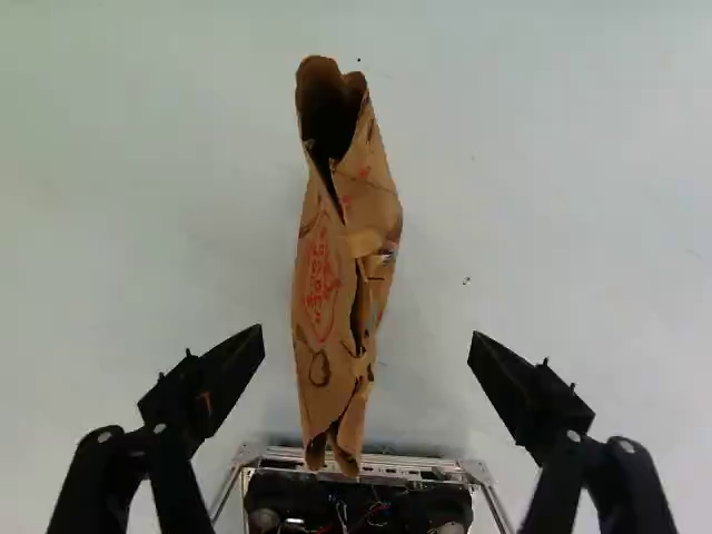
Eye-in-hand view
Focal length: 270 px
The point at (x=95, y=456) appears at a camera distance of 3.6in.
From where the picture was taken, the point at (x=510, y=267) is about 22.2in away.
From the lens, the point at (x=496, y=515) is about 21.8in away.
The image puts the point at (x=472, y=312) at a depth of 23.1in.
